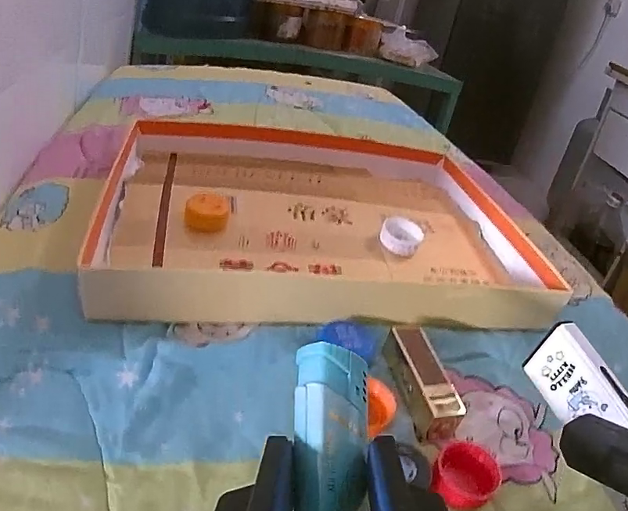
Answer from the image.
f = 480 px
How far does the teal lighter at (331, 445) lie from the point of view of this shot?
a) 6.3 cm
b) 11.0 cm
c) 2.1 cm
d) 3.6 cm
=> b
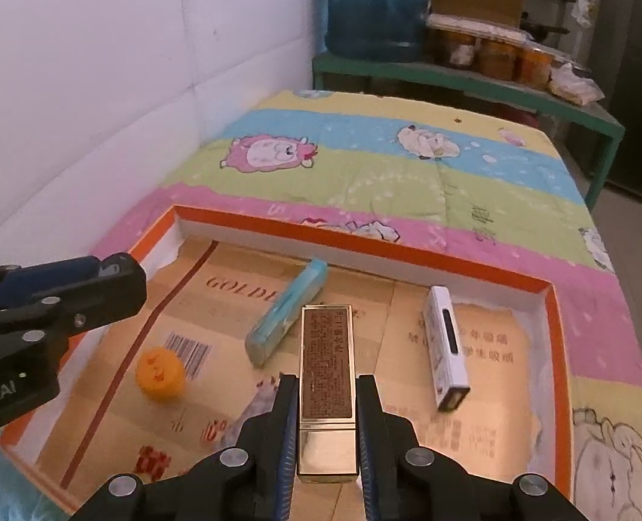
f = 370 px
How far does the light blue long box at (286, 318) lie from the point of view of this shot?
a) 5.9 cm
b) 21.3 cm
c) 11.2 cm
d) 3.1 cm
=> b
